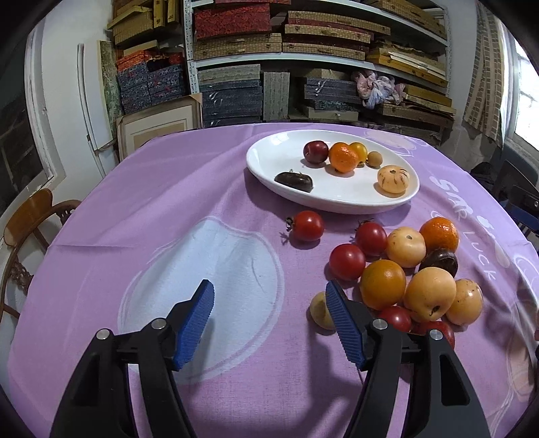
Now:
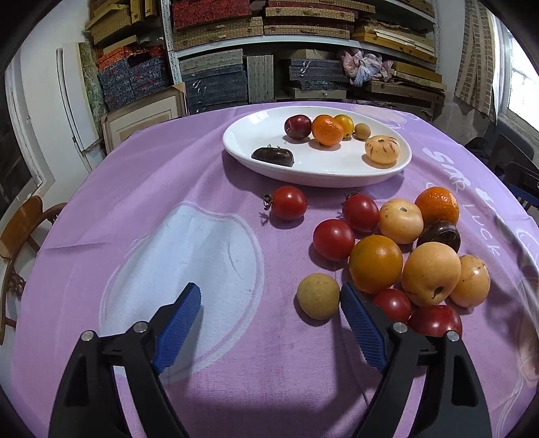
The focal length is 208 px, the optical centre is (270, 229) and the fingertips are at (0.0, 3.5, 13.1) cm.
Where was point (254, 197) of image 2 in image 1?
[275, 218]
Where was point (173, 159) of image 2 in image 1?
[195, 172]
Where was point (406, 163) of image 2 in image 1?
[414, 193]
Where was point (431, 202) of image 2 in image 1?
[434, 231]
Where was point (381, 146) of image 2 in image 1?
[393, 178]
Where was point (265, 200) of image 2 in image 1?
[287, 222]
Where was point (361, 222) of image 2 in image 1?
[372, 247]
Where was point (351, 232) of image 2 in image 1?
[363, 256]
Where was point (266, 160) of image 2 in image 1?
[289, 184]
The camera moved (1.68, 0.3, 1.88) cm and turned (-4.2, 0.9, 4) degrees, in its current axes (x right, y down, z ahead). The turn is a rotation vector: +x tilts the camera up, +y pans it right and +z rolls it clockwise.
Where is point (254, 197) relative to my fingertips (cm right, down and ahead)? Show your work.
In image 1: (275, 218)
Lens distortion: small
With the camera's turn undone = (275, 218) rotated by (4.2, -0.9, -4) degrees = (270, 202)
Disparity in x = 270 - 254 = 16 px
Pixels from centre = 270 - 270 = 0 px
Depth = (focal length * move right - pixels from centre * move ahead) / disparity = (208 * 1.68 - 0 * 1.88) / 16 = (349.44 - 0) / 16 = 349.44 / 16 = 21.8 cm
Right of the camera = (x - centre x) * depth / focal length = (254 - 270) * 21.8 / 208 = -1.7 cm
Down from the camera = (y - centre y) * depth / focal length = (197 - 229) * 21.8 / 208 = -3.4 cm
Offset = (right, down, depth) - fingertips = (-1.7, -3.4, 21.8) - (0.0, 3.5, 13.1) = (-1.7, -6.9, 8.7) cm
Between the fingers? no
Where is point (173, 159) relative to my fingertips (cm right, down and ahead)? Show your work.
In image 1: (195, 172)
Lens distortion: too large to triangulate
Depth by eye: about 27.7 cm
Right of the camera: about -14.7 cm
Down from the camera: about -10.7 cm
Offset = (right, down, depth) - fingertips = (-14.7, -10.7, 27.7) - (0.0, 3.5, 13.1) = (-14.7, -14.2, 14.6) cm
Between the fingers? no
